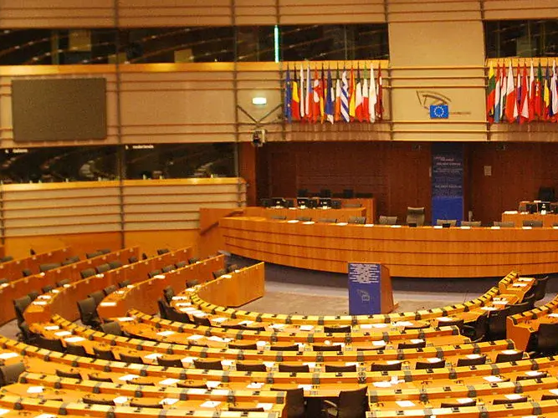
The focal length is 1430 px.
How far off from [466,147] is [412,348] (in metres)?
15.1

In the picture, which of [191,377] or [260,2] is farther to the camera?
[260,2]

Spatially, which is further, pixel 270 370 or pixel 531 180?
pixel 531 180

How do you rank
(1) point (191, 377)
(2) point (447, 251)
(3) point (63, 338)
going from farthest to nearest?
1. (2) point (447, 251)
2. (3) point (63, 338)
3. (1) point (191, 377)

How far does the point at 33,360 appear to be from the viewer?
19.6 m

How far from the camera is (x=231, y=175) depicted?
34810 millimetres

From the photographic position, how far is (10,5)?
3298 cm

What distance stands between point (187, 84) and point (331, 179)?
4.78 metres

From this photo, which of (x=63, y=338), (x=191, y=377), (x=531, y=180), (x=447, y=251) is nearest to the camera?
(x=191, y=377)

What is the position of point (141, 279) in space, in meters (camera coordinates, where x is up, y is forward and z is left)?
(-1.40, 28.45, 2.72)

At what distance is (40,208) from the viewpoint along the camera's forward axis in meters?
34.1

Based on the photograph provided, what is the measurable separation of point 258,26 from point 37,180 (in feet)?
21.0

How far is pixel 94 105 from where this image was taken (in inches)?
1322

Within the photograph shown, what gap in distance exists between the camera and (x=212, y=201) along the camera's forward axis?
34419 millimetres

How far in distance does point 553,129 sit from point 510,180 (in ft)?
10.0

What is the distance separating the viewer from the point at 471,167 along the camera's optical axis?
35.2 metres

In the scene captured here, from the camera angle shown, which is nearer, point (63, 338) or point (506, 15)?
point (63, 338)

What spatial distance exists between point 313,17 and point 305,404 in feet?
59.2

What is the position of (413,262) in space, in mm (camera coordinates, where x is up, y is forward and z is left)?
(-1121, 29624, -2800)

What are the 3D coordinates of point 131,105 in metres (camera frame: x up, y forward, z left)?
(2.44, 33.86, 3.47)

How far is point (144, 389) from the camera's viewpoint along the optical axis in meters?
16.8

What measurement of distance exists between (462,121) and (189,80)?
6482mm

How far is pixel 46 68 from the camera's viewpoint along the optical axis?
33.5 metres
